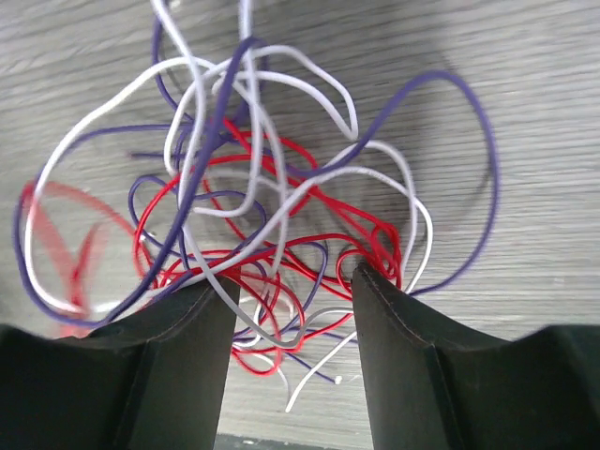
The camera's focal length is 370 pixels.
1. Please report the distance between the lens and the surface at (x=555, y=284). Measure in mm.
I'd estimate 138 mm.
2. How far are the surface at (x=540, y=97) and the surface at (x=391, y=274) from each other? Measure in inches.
3.1 in or so.
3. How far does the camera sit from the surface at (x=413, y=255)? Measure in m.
It's 0.144 m away.
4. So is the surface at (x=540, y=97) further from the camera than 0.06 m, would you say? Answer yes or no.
yes
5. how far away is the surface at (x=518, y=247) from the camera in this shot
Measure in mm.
The camera is 132 mm from the surface at (x=518, y=247).
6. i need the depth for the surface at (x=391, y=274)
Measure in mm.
Depth: 147 mm.
